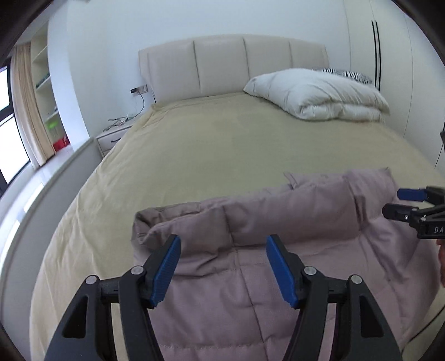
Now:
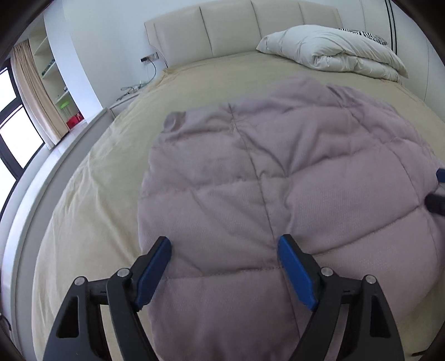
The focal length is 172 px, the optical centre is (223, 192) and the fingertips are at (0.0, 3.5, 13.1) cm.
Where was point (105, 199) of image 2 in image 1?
[101, 264]
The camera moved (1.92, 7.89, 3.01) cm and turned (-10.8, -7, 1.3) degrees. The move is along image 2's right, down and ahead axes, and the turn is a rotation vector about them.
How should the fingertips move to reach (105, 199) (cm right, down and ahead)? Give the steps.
Same point in image 1: (101, 264)
Lens distortion: too large to triangulate
Estimated depth ≈ 24.7 cm
Right of the camera ≈ -20.4 cm
Down from the camera ≈ 1.2 cm
Offset = (right, down, depth) − fingertips = (-20.4, 1.2, 24.7) − (0.0, 3.5, 13.1) = (-20.4, -2.3, 11.6) cm
Between the fingers? no
